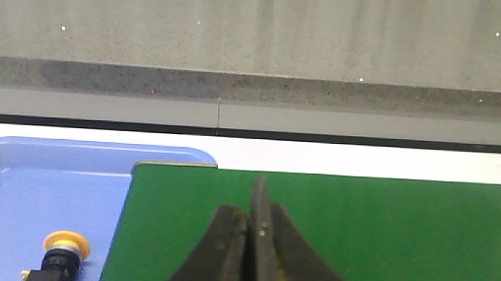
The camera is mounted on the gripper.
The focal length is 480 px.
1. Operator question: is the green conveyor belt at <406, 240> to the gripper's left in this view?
Nope.
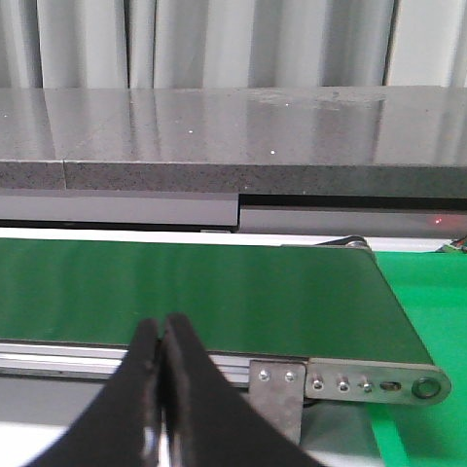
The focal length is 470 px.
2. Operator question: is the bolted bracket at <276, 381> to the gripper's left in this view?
Nope.
